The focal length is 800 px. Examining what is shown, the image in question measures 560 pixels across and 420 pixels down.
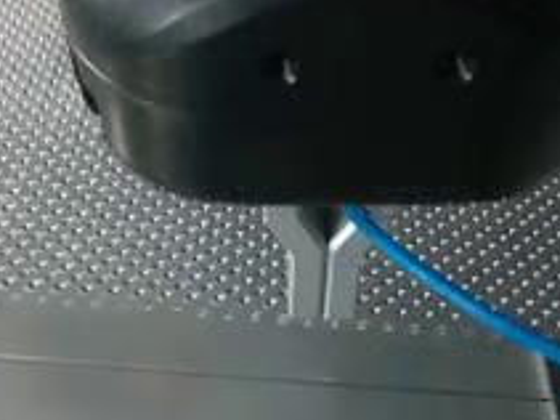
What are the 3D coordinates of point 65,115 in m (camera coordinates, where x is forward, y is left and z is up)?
(0.756, 0.200, 0.087)

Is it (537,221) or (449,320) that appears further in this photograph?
(537,221)

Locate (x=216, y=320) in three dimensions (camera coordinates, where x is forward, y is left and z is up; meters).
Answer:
(0.591, 0.047, -0.081)

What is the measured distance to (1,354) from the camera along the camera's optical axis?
553 millimetres

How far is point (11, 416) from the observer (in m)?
0.518

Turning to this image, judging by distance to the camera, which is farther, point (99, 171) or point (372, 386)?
point (99, 171)

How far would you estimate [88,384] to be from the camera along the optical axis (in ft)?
1.774

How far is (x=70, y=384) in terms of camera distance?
0.539 m

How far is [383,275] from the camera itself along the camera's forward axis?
2.101ft

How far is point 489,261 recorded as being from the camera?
659 millimetres

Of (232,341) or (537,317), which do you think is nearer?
(232,341)

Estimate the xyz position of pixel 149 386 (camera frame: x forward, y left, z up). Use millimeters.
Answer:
(544, 89, -121)

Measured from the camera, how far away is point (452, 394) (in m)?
0.560

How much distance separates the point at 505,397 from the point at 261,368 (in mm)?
173

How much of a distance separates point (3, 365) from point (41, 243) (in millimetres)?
119

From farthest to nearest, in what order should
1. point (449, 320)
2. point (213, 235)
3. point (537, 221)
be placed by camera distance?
point (537, 221)
point (213, 235)
point (449, 320)

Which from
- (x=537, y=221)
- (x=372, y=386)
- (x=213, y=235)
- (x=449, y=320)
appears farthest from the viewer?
(x=537, y=221)

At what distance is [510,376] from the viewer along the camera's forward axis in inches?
22.68

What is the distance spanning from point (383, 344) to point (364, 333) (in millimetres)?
16

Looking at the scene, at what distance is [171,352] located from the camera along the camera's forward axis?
1.860ft

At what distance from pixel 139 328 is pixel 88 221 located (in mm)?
121

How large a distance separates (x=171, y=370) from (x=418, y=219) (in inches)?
10.14

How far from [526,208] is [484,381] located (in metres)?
0.199
